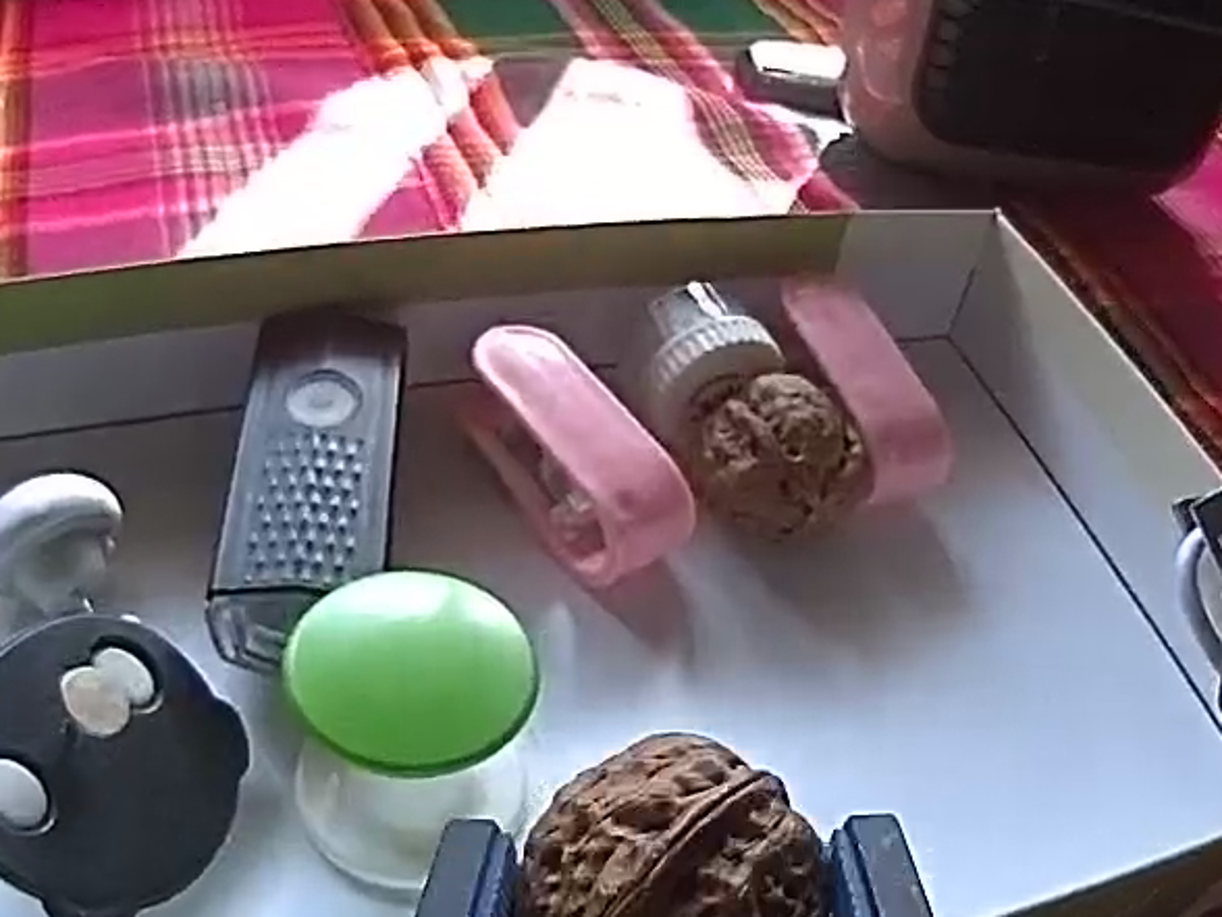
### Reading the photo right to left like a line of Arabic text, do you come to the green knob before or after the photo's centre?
After.

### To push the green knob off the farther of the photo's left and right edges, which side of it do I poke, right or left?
Left.

